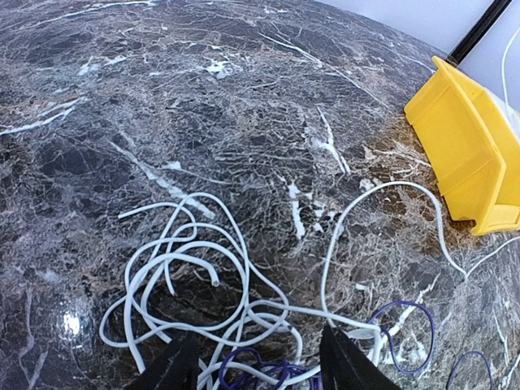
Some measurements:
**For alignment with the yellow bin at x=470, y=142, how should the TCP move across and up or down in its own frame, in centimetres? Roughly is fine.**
Right: 19 centimetres; up: 5 centimetres.

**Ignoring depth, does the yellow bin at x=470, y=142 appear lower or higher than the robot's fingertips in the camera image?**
Higher.

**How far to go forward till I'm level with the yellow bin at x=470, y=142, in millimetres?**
~137 millimetres.

